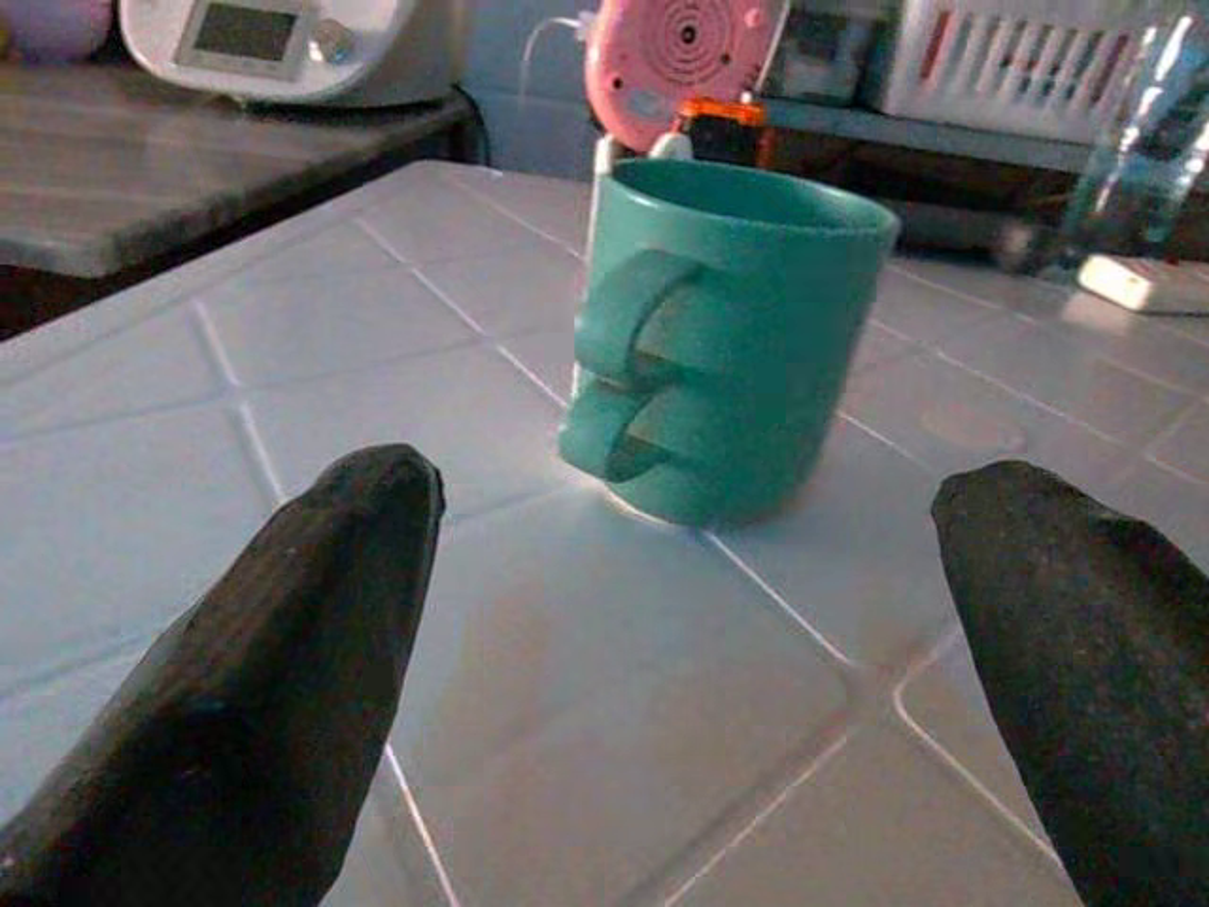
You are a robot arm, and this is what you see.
Let me check the distance from the teal mug located at column 732, row 278 to the white appliance located at column 288, row 51. I need it in inches. No need to be exact. Don't use digits.
Answer: Twenty-seven inches
What's your best estimate of how long the teal mug located at column 732, row 278 is? I need it in inches. No need to be exact. Don't use digits.
Answer: Four inches
In this picture, how far from the camera is the white appliance located at column 288, row 51? I need it in inches. No need to be exact. Don't use digits.
Answer: Twenty-seven inches
Need depth of the teal mug located at column 732, row 278 from the camera. I need it in inches. No need to be exact. Don't use digits.
Answer: Seven inches
